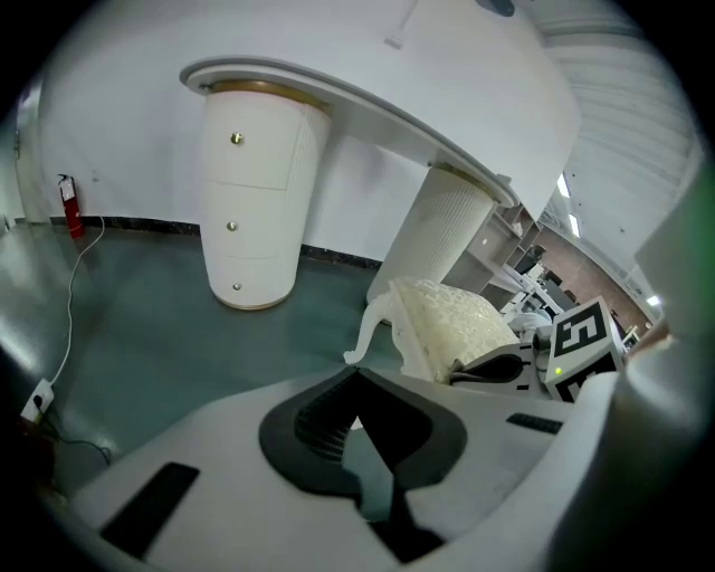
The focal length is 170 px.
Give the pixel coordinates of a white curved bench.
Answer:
[368, 101]

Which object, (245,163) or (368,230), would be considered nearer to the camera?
(245,163)

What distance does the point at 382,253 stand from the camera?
3.894 ft

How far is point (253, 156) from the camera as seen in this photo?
1.001 ft

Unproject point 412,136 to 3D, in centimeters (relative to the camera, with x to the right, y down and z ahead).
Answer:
(15.5, -41.5, 36.5)

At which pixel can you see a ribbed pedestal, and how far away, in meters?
(448,222), 0.546 meters

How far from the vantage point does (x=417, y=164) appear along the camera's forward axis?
0.820m

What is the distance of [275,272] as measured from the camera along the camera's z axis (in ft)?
1.957

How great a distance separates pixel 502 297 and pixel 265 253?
1924 millimetres

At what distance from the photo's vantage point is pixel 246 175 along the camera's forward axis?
33.0cm

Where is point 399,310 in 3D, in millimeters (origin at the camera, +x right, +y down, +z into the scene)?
(89, 49, 344)

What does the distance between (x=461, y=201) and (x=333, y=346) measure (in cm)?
72.6

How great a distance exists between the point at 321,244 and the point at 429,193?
70.6cm

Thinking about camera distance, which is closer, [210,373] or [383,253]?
[210,373]

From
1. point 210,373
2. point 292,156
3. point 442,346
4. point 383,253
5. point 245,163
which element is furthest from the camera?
point 383,253

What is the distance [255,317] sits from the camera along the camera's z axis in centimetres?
62.5

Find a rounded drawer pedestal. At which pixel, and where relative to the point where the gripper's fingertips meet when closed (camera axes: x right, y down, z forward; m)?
(257, 200), offset (-0.273, -0.284, 0.276)

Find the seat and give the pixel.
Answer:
(453, 329)

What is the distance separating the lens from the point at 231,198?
0.353m

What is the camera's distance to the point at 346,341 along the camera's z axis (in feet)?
2.318

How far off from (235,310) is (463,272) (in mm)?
1465
